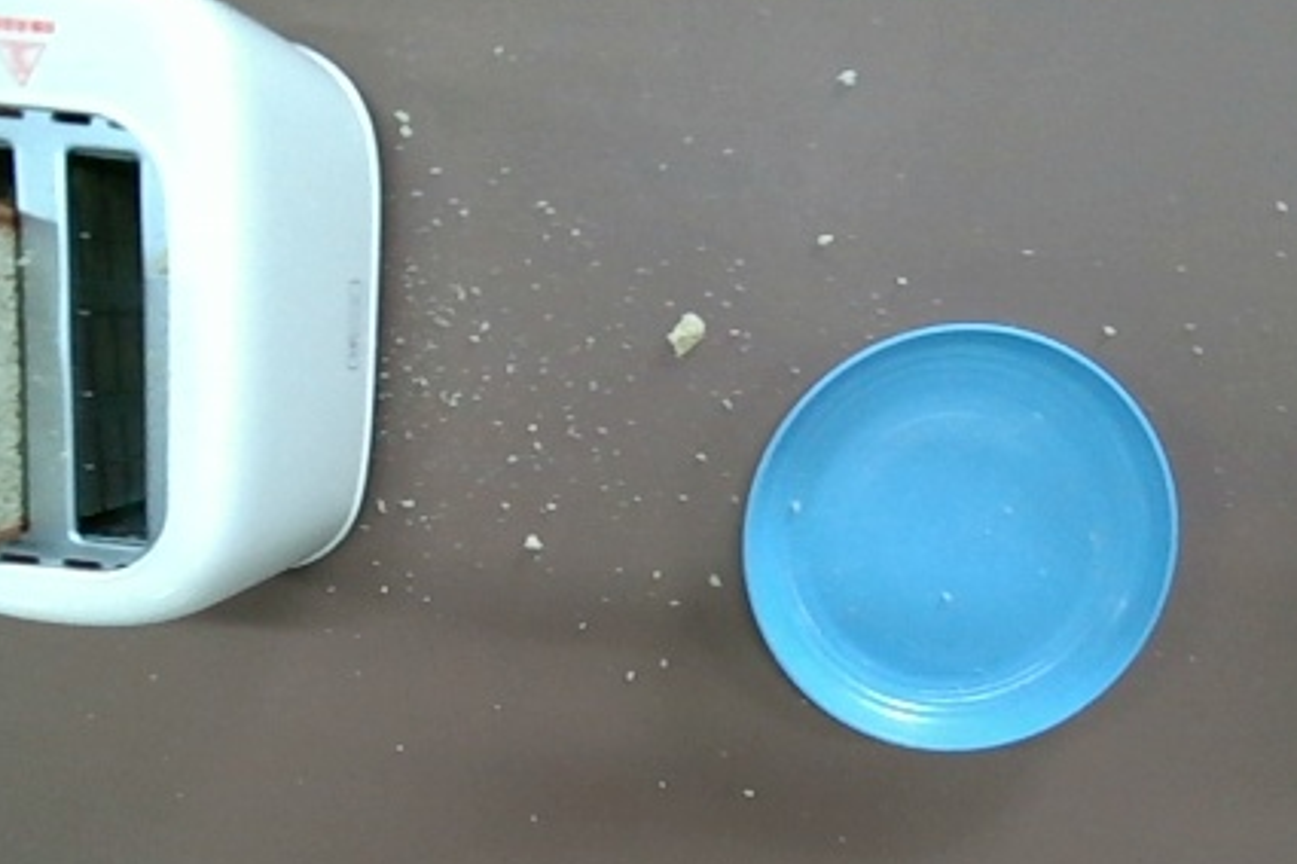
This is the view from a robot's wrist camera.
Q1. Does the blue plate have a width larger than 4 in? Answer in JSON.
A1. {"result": true}

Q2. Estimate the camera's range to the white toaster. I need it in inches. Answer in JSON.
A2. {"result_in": 14.9}

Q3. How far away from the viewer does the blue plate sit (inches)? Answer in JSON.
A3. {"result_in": 21.8}

